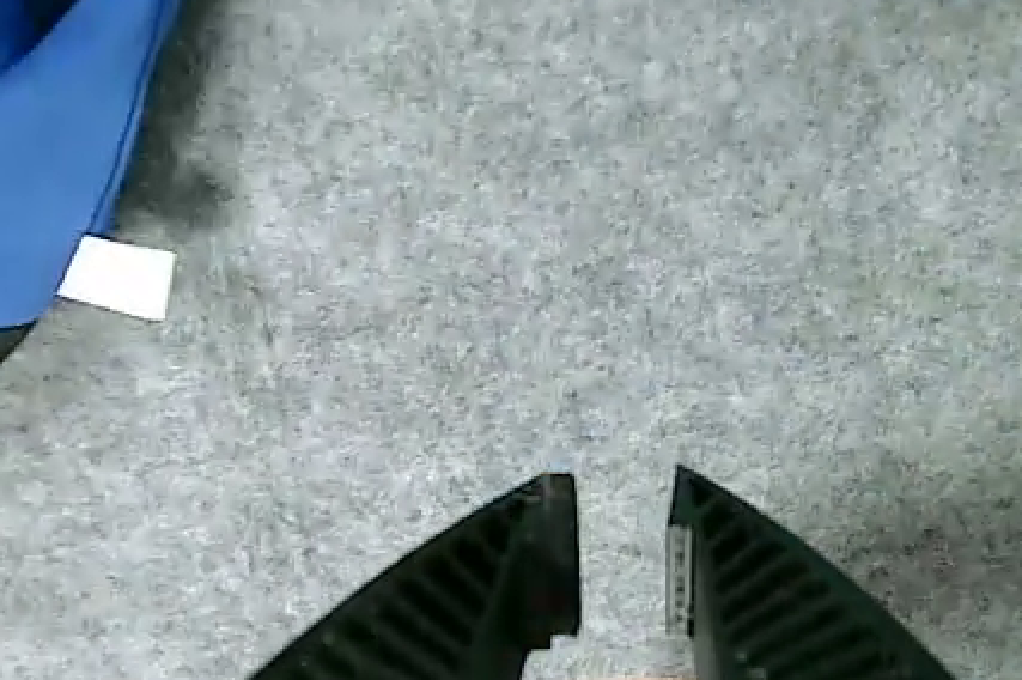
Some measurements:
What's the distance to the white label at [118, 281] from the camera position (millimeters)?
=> 200 millimeters
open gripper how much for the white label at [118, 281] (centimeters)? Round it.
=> 2 centimeters
